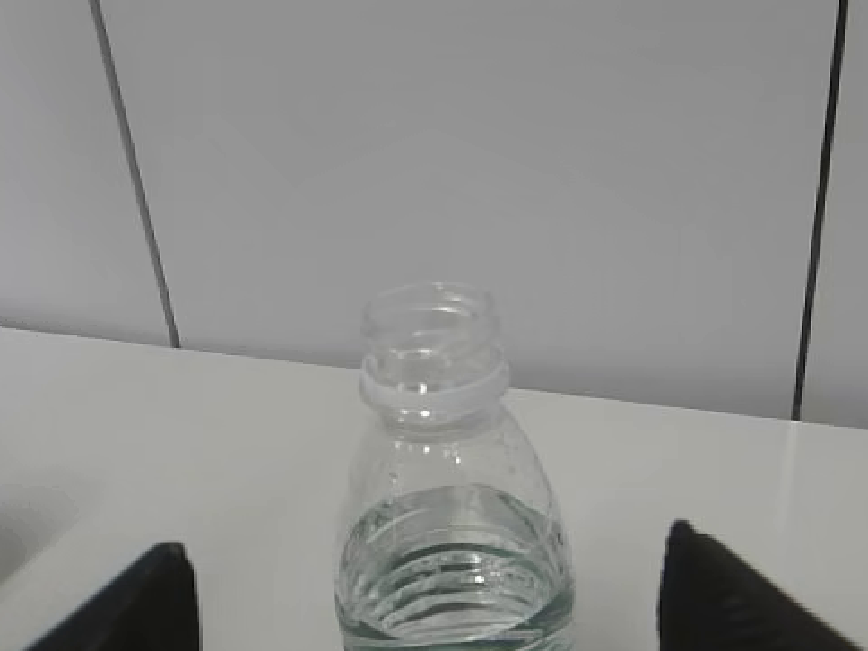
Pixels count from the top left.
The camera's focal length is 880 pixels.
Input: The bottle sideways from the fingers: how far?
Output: right by 0.7 centimetres
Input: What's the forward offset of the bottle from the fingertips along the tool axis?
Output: 6.8 centimetres
